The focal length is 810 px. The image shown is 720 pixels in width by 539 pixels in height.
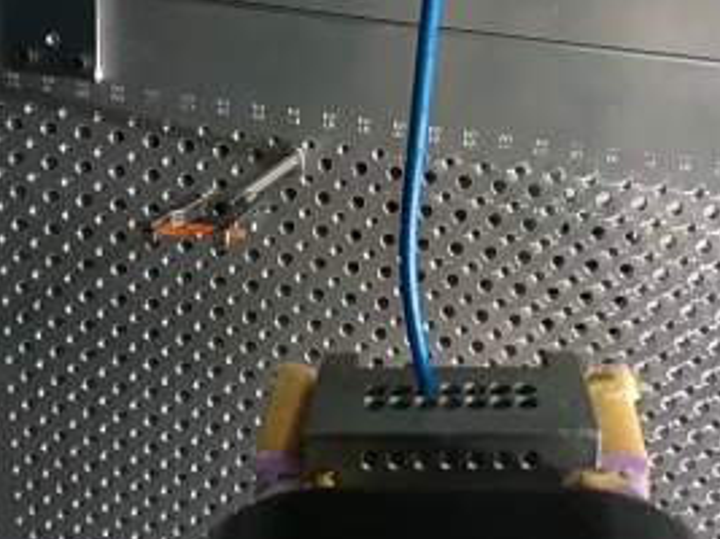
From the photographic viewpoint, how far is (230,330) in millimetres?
503

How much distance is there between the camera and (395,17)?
42.1 centimetres

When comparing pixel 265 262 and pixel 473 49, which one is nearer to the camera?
pixel 473 49

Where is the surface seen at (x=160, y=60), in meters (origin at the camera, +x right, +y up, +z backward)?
(-0.105, 0.110, -0.445)

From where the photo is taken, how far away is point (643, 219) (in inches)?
17.40

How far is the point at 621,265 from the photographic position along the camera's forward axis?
454 mm

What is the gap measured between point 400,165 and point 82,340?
231 mm

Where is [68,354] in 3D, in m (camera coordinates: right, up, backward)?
(-0.180, -0.053, -0.529)

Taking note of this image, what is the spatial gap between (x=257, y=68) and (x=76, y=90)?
99 millimetres

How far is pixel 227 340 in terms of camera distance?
50.4cm

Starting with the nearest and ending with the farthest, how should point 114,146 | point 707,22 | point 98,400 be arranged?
point 707,22 < point 114,146 < point 98,400

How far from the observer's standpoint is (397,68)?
0.429 meters

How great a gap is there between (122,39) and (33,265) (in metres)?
0.151

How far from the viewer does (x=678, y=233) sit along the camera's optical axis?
1.449 ft

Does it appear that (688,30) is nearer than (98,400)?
Yes

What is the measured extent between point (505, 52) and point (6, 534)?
45.7 cm

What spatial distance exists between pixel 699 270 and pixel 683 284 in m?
0.012

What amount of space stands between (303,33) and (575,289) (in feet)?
0.680

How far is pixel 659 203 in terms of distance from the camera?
43.5 centimetres

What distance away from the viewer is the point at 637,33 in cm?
40.8

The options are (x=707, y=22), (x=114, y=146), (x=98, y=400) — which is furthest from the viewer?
(x=98, y=400)

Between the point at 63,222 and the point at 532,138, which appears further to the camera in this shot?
the point at 63,222

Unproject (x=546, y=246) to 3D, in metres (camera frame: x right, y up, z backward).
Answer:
(0.107, 0.013, -0.459)
